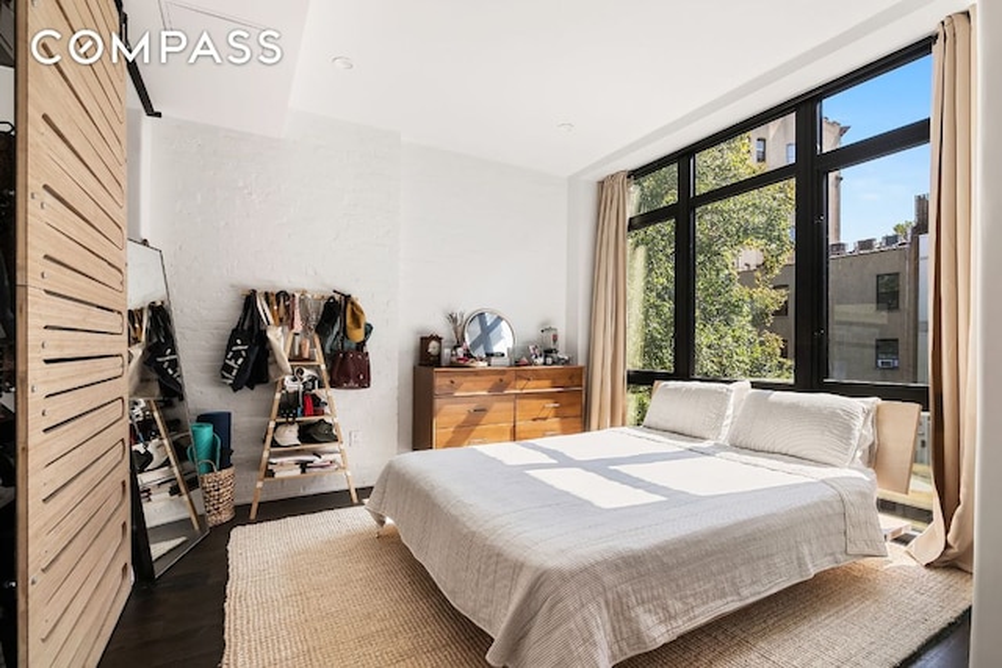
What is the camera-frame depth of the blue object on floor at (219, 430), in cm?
312.1
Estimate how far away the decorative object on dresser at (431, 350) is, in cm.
407.4
